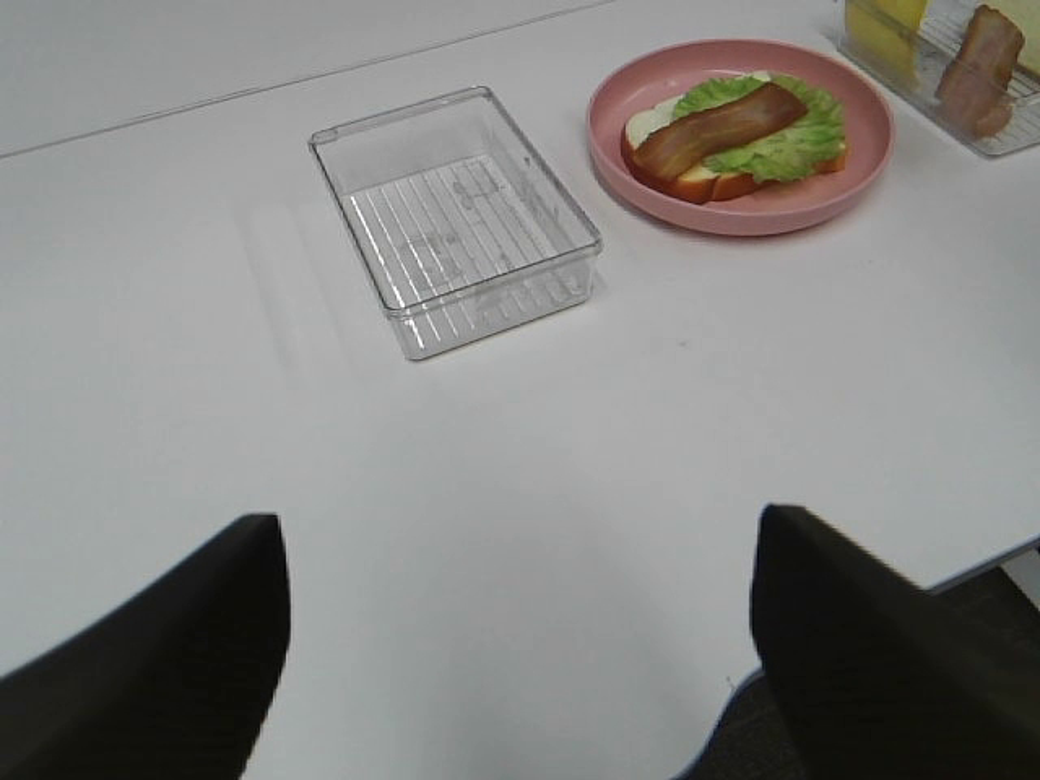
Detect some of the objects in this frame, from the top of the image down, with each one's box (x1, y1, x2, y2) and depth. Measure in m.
- clear plastic basket: [837, 0, 1040, 156], 0.600 m
- bacon strip: [936, 5, 1025, 136], 0.554 m
- pink plate: [587, 39, 894, 236], 0.628 m
- green lettuce leaf: [673, 73, 845, 182], 0.540 m
- bacon strip: [632, 83, 808, 182], 0.540 m
- clear plastic basket: [310, 86, 601, 359], 0.543 m
- bread slice: [621, 94, 845, 205], 0.533 m

